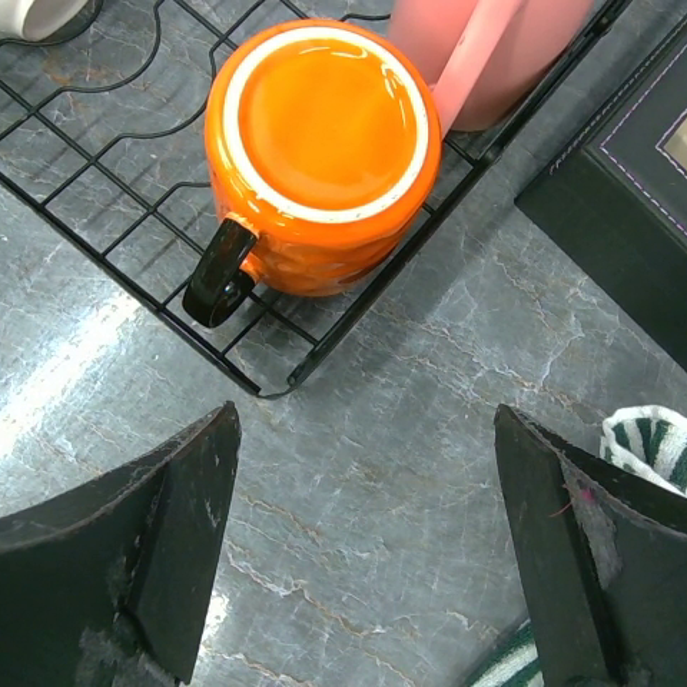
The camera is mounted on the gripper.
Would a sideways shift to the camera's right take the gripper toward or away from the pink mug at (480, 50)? toward
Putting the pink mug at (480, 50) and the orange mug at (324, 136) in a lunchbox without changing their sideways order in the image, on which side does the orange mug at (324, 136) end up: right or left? left
